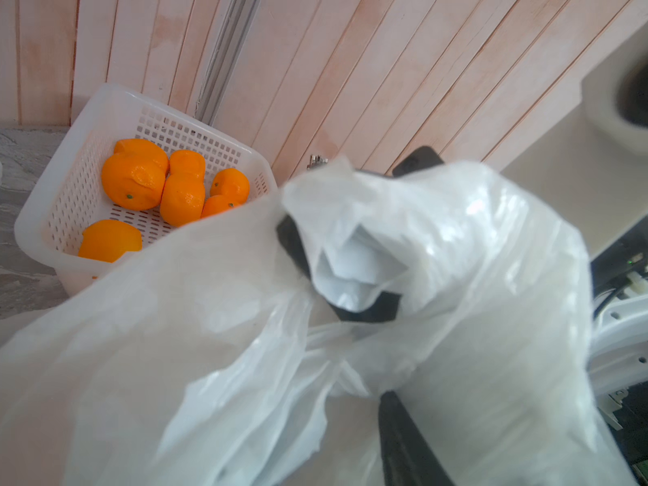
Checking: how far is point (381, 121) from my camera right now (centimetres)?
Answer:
58.4
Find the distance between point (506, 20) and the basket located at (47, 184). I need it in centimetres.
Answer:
68.5
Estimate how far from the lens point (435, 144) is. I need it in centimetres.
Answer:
56.4
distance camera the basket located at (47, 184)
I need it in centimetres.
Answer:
25.1
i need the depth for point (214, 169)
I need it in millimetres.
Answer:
529
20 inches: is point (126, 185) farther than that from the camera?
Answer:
No
